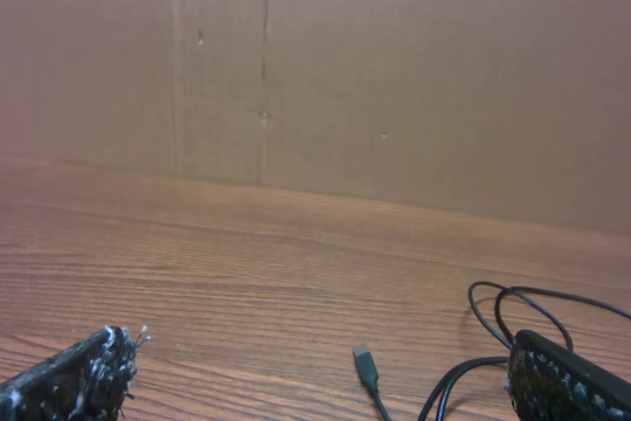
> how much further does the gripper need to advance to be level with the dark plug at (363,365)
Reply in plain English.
16.0 centimeters or so.
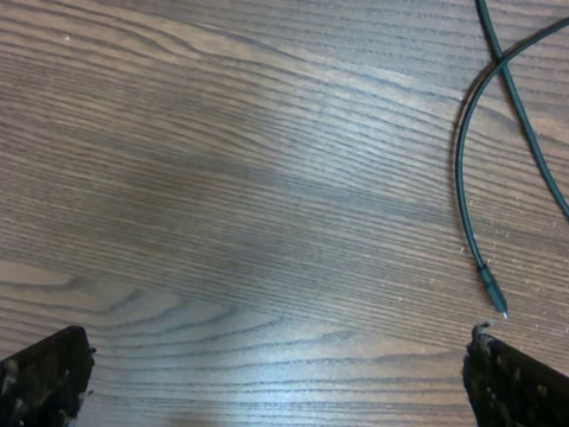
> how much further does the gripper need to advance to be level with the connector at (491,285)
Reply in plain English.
13.2 centimeters or so.
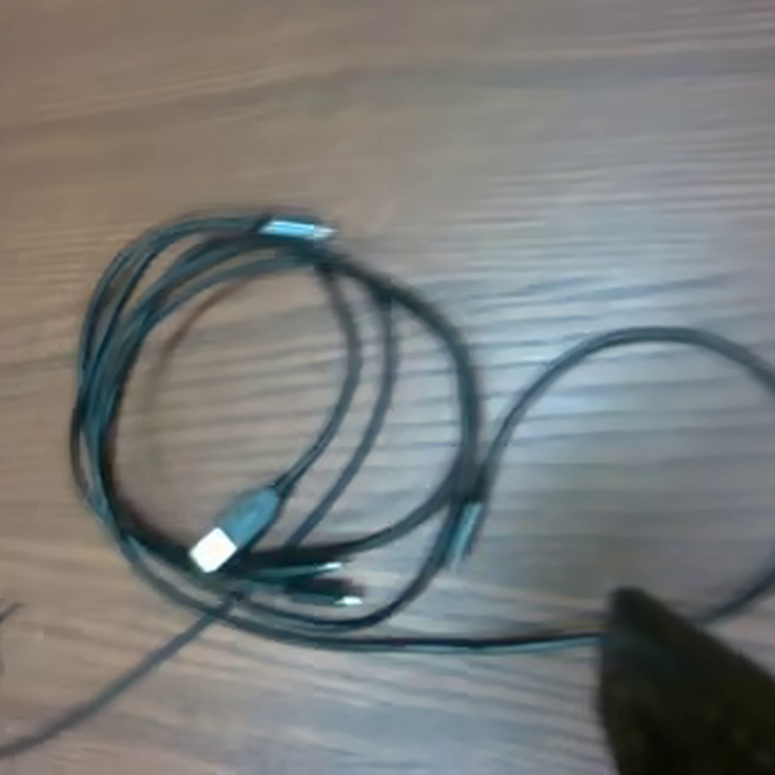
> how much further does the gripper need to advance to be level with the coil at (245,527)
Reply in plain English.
19.9 centimeters or so.
